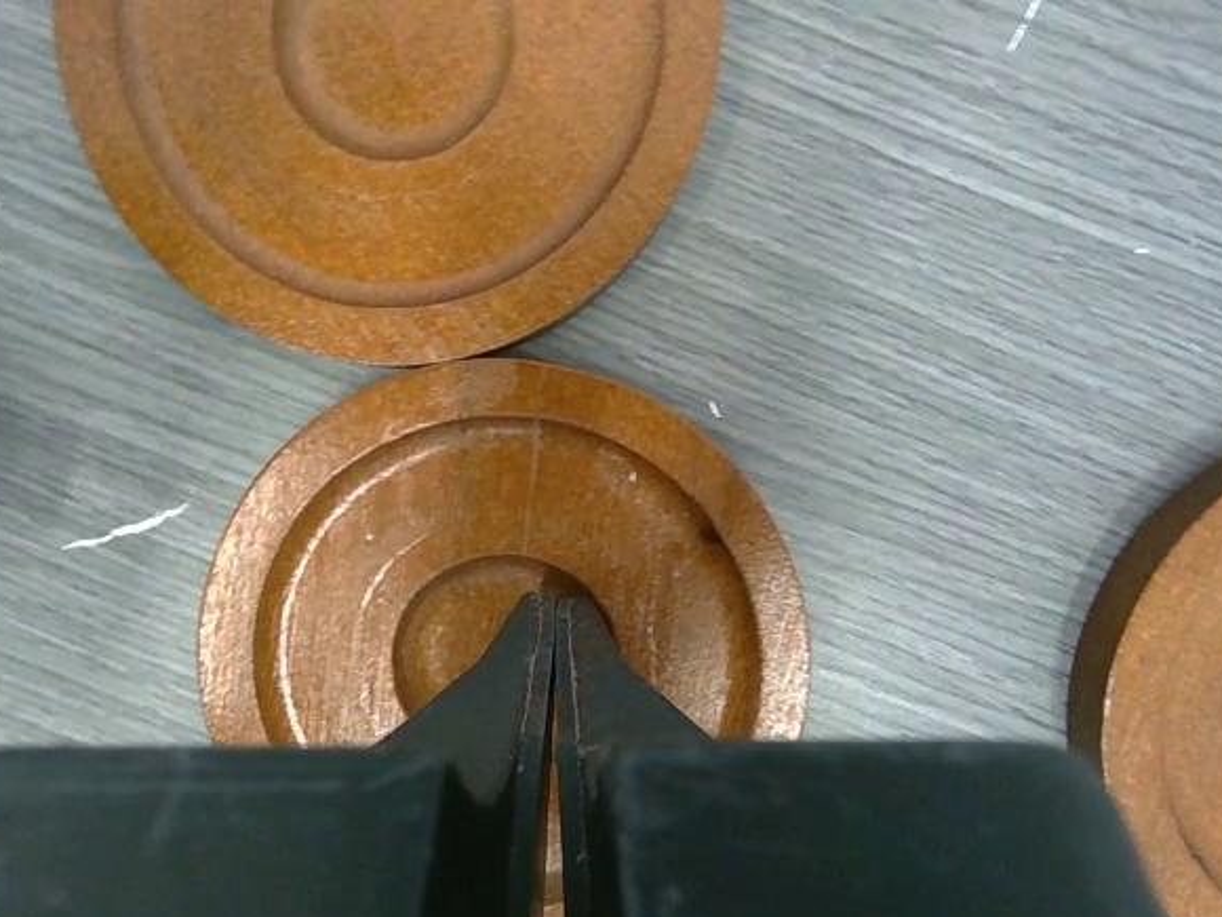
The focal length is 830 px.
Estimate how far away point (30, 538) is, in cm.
15.7
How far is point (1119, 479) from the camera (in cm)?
15.0
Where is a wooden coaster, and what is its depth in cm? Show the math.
Position in the image: (388, 180)
Opposite edges: (102, 182), (681, 182)
Apparent span = 681 - 102 = 579 px
Real span ~ 9.7 cm
Distance = focal length * real span / apparent span = 830 * 9.7 / 579 = 13.9 cm
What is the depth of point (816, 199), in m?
0.15
